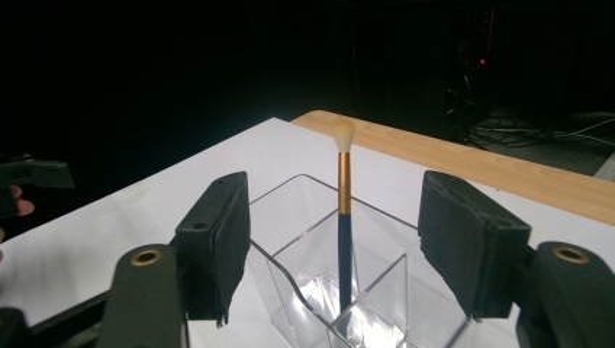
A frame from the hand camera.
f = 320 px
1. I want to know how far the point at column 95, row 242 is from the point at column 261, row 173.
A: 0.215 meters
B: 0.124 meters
A
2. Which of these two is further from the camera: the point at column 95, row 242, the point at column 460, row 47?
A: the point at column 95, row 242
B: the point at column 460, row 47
B
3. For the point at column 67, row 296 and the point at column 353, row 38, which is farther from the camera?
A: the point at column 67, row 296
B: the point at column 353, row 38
B
